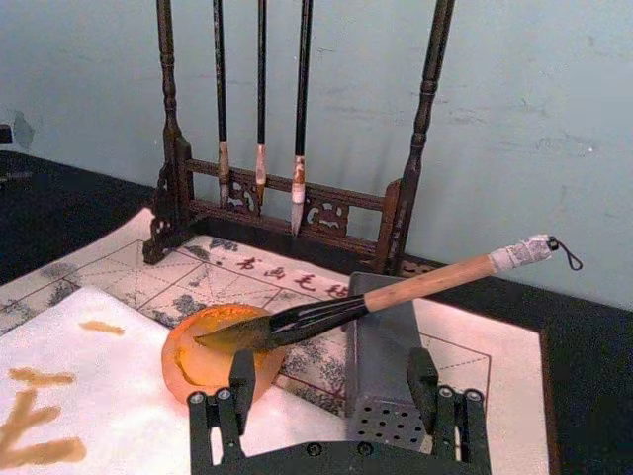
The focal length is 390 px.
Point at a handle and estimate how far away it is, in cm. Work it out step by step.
Position in the image: (530, 251)
Opposite edges: (365, 300), (548, 245)
Size in pixels = √((548 - 365)² + (300 - 245)²) = 191 px
Real size ≈ 11.1 cm
Depth = focal length × real size / size in pixels = 390 × 11.1 / 191 = 22.7 cm
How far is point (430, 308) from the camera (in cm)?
38.1
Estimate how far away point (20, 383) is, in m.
0.277
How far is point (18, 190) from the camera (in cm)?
59.6
